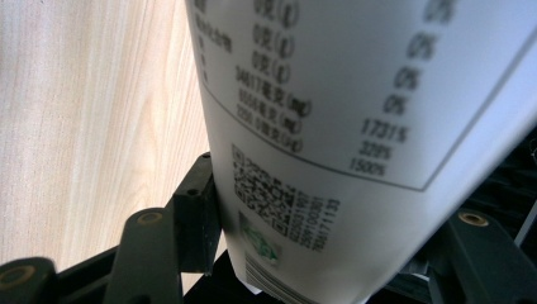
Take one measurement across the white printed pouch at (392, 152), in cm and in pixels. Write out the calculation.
True span ≈ 6.1 cm
Edges: (210, 152), (508, 152)
Span in pixels = 508 - 210 = 298 px
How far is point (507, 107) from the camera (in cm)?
4.0
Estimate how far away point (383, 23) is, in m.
0.035
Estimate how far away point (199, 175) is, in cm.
8.7
